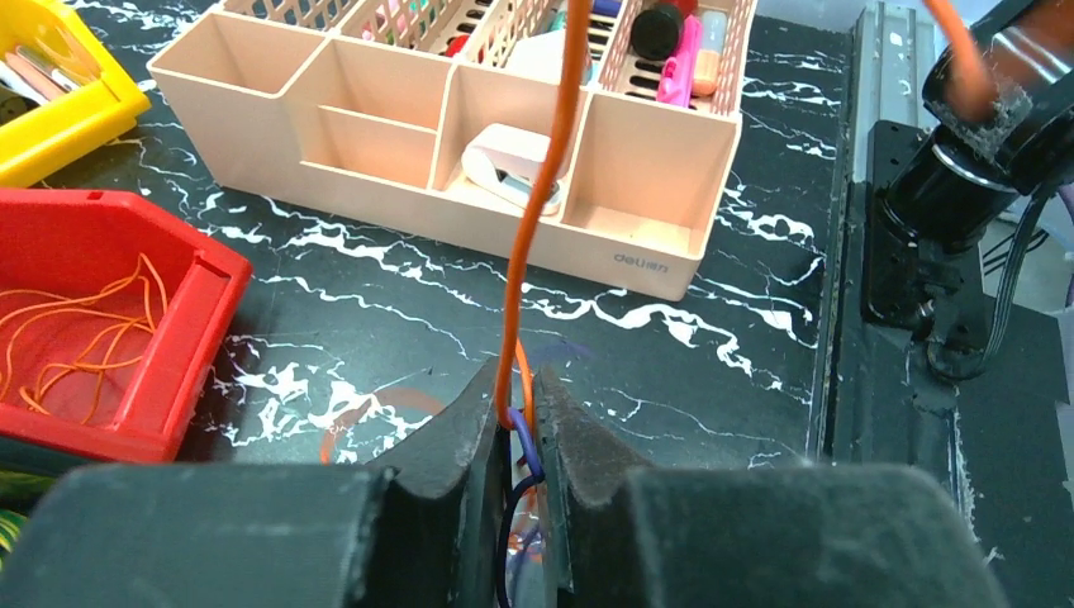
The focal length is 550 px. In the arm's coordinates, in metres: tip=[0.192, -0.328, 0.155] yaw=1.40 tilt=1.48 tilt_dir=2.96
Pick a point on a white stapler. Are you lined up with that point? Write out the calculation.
White stapler: pixel (504, 152)
Going straight down, the gripper lands at: (506, 512)
Gap right in the image ≈ -0.005 m
Gap up in the image ≈ 0.183 m
Image right, in the arm's axes = (cos(yaw), sin(yaw)) = (cos(1.40), sin(1.40)) = (0.170, 0.985)
Image up, in the arm's axes = (-sin(yaw), cos(yaw)) = (-0.985, 0.170)
Move = gap right × image right + gap up × image up = -0.005 × (0.170, 0.985) + 0.183 × (-0.985, 0.170) = (-0.181, 0.026) m
Target = tip + move = (0.192, -0.328) + (-0.181, 0.026) = (0.011, -0.302) m
Distance to move = √((-0.181)² + 0.026²) = 0.183 m
Lined up (within 0.02 m)? 0.183 ≥ 0.02, so no
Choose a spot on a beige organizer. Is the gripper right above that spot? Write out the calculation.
Beige organizer: pixel (329, 113)
Going straight down, the gripper lands at: (506, 512)
Gap right in the image ≈ -0.112 m
Gap up in the image ≈ 0.214 m
Image right, in the arm's axes = (cos(yaw), sin(yaw)) = (cos(1.40), sin(1.40)) = (0.170, 0.985)
Image up, in the arm's axes = (-sin(yaw), cos(yaw)) = (-0.985, 0.170)
Move = gap right × image right + gap up × image up = -0.112 × (0.170, 0.985) + 0.214 × (-0.985, 0.170) = (-0.230, -0.074) m
Target = tip + move = (0.192, -0.328) + (-0.230, -0.074) = (-0.038, -0.402) m
Distance to move = √((-0.230)² + (-0.074)²) = 0.242 m
Lined up (within 0.02 m)? 0.242 ≥ 0.02, so no
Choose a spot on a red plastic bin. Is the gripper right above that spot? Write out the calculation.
Red plastic bin: pixel (76, 233)
Going straight down, the gripper lands at: (506, 512)
Gap right in the image ≈ -0.221 m
Gap up in the image ≈ 0.118 m
Image right, in the arm's axes = (cos(yaw), sin(yaw)) = (cos(1.40), sin(1.40)) = (0.170, 0.985)
Image up, in the arm's axes = (-sin(yaw), cos(yaw)) = (-0.985, 0.170)
Move = gap right × image right + gap up × image up = -0.221 × (0.170, 0.985) + 0.118 × (-0.985, 0.170) = (-0.154, -0.198) m
Target = tip + move = (0.192, -0.328) + (-0.154, -0.198) = (0.038, -0.526) m
Distance to move = √((-0.154)² + (-0.198)²) = 0.251 m
Lined up (within 0.02 m)? 0.251 ≥ 0.02, so no
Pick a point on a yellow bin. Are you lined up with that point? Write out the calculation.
Yellow bin: pixel (88, 117)
Going straight down, the gripper lands at: (506, 512)
Gap right in the image ≈ -0.281 m
Gap up in the image ≈ 0.238 m
Image right, in the arm's axes = (cos(yaw), sin(yaw)) = (cos(1.40), sin(1.40)) = (0.170, 0.985)
Image up, in the arm's axes = (-sin(yaw), cos(yaw)) = (-0.985, 0.170)
Move = gap right × image right + gap up × image up = -0.281 × (0.170, 0.985) + 0.238 × (-0.985, 0.170) = (-0.282, -0.236) m
Target = tip + move = (0.192, -0.328) + (-0.282, -0.236) = (-0.090, -0.564) m
Distance to move = √((-0.282)² + (-0.236)²) = 0.368 m
Lined up (within 0.02 m)? 0.368 ≥ 0.02, so no
